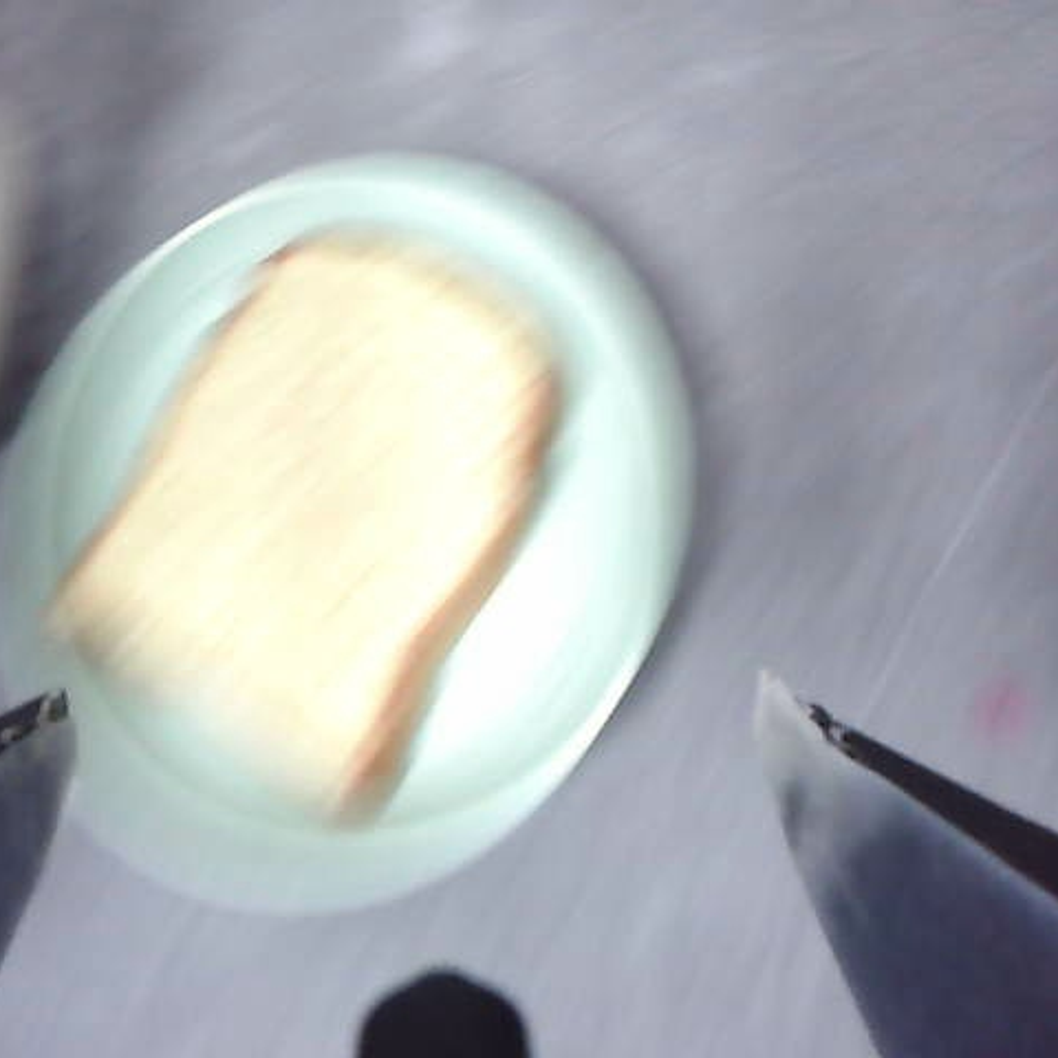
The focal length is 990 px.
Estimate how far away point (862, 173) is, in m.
0.249
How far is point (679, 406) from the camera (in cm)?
25.6
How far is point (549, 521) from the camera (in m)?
0.262
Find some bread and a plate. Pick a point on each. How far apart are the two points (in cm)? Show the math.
Bread: pixel (314, 527), depth ≈ 26.9 cm
Plate: pixel (530, 684), depth ≈ 25.5 cm
Difference across the image ≈ 7.0 cm
Depth difference = 26.9 − 25.5 = 1.4 cm
Straight-line distance = √(difference across the image² + depth difference²) = √(7.0² + 1.4²) = 7.1 cm
